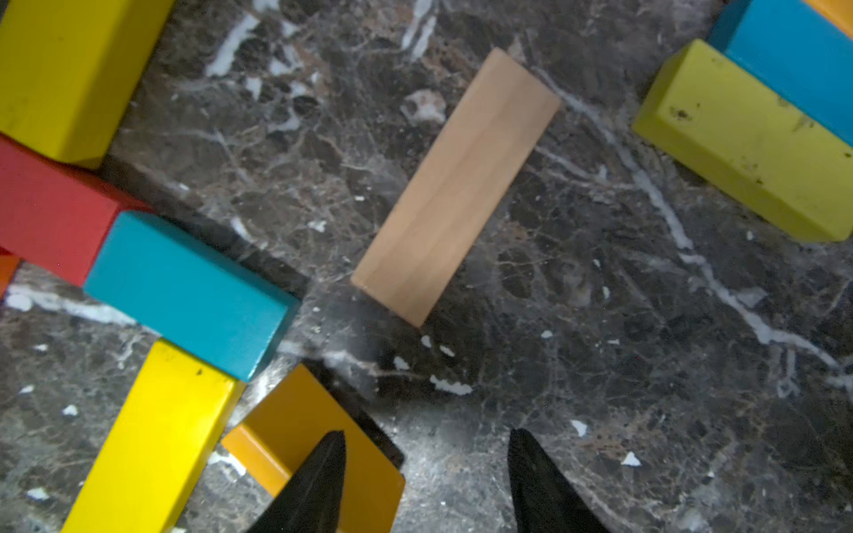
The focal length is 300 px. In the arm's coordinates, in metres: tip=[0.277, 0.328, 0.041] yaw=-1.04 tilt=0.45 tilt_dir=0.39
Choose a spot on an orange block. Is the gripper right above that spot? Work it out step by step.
Orange block: at (273, 439)
Where the gripper would land: (419, 405)
Offset right in the image ≈ -0.045 m
Offset up in the image ≈ 0.004 m
Image right, in the arm's axes = (cos(yaw), sin(yaw)) = (cos(-1.04), sin(-1.04)) = (0.506, -0.862)
Image up, in the arm's axes = (-sin(yaw), cos(yaw)) = (0.862, 0.506)
Move = offset right * image right + offset up * image up = -0.045 * (0.506, -0.862) + 0.004 * (0.862, 0.506) = (-0.019, 0.041) m
Goal = tip + move = (0.277, 0.328) + (-0.019, 0.041) = (0.258, 0.369) m
Length of the move = sqrt((-0.019)^2 + 0.041^2) = 0.045 m
Lined up (within 0.02 m)? 0.045 >= 0.02, so no
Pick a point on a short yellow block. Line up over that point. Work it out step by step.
Short yellow block: at (75, 49)
Where the gripper would land: (419, 405)
Offset right in the image ≈ -0.107 m
Offset up in the image ≈ 0.115 m
Image right, in the arm's axes = (cos(yaw), sin(yaw)) = (cos(-1.04), sin(-1.04)) = (0.506, -0.862)
Image up, in the arm's axes = (-sin(yaw), cos(yaw)) = (0.862, 0.506)
Move = offset right * image right + offset up * image up = -0.107 * (0.506, -0.862) + 0.115 * (0.862, 0.506) = (0.045, 0.150) m
Goal = tip + move = (0.277, 0.328) + (0.045, 0.150) = (0.322, 0.478) m
Length of the move = sqrt(0.045^2 + 0.150^2) = 0.157 m
Lined up before moving (within 0.02 m)? 0.157 >= 0.02, so no
